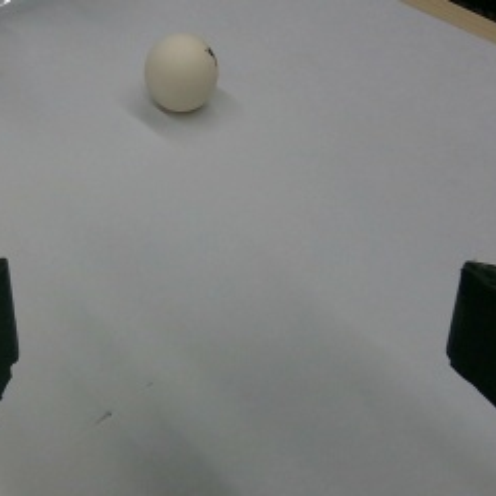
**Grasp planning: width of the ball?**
The breadth of the ball is about 1.5 inches.

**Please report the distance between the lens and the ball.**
The ball has a depth from the camera of 9.0 inches.

